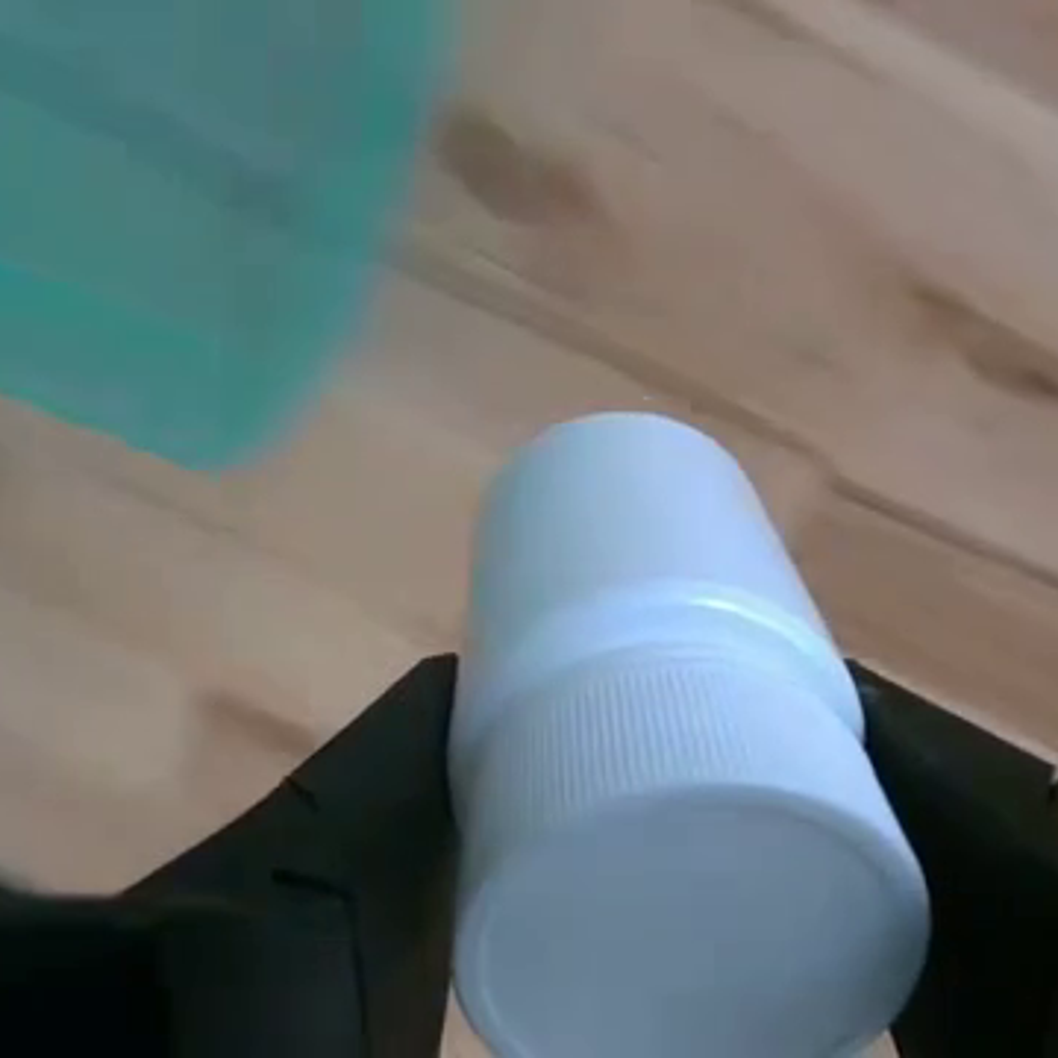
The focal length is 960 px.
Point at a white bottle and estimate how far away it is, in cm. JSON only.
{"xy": [697, 897], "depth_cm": 6.8}
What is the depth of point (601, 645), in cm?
7.9
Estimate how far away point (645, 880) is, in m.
0.067
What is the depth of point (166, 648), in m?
0.258
